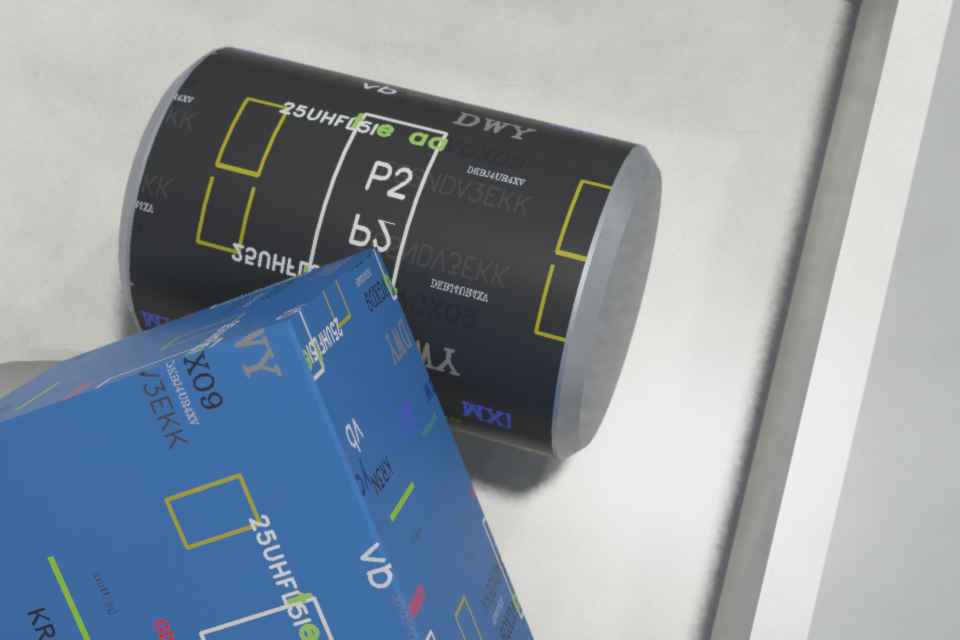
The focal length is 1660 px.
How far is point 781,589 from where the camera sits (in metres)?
0.360

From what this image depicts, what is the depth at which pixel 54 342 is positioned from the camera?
44.6cm

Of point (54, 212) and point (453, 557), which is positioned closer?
point (453, 557)

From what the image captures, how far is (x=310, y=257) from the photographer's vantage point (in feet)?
1.167

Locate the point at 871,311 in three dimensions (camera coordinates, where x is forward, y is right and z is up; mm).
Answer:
(369, 87, 2)

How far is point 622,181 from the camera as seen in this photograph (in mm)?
353

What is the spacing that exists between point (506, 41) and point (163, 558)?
208mm

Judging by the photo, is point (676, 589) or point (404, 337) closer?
point (404, 337)

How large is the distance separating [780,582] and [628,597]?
0.254ft

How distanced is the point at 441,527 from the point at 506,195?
2.85 inches

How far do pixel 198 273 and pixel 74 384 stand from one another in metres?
0.058

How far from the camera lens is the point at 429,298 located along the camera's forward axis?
35.0 cm

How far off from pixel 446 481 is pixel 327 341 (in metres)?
0.054

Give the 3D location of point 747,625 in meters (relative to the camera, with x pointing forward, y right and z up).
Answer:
(0.367, 0.059, -0.068)

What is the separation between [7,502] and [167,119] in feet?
0.336

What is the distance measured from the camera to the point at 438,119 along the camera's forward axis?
36.6 centimetres

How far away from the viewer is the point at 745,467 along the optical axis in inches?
17.16

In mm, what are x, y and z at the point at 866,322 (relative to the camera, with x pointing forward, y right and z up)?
(369, 86, -1)

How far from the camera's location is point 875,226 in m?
0.372

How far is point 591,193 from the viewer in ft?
1.148

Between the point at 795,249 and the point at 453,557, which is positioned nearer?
the point at 453,557
